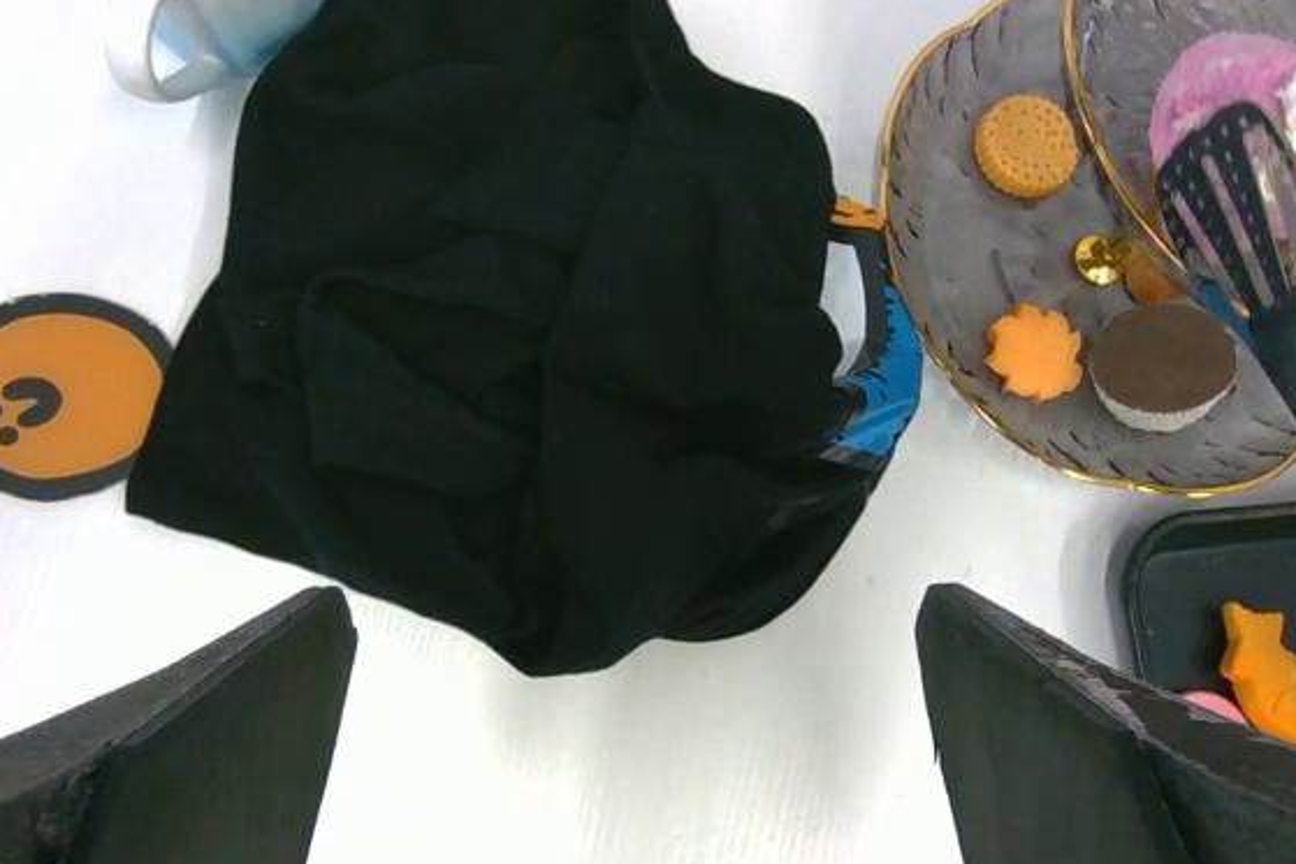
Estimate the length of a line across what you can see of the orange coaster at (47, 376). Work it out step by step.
Real span ≈ 8.0 cm
Edges: (9, 491), (74, 296)
Span in pixels = √((74 - 9)² + (491 - 296)²) = 206 px
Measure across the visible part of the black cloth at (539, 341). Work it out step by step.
Real span ≈ 25.5 cm
Edges: (428, 614), (672, 16)
Span in pixels = √((672 - 428)² + (614 - 16)²) = 646 px
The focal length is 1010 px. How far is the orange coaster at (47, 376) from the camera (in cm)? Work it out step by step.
Depth = focal length × real span / span in pixels = 1010 × 8.0 / 206 = 39.2 cm
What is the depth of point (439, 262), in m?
0.37
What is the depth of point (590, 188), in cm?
37.2
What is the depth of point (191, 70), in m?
0.38
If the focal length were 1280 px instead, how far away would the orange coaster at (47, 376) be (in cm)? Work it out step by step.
Depth = focal length × real span / span in pixels = 1280 × 8.0 / 206 = 49.7 cm
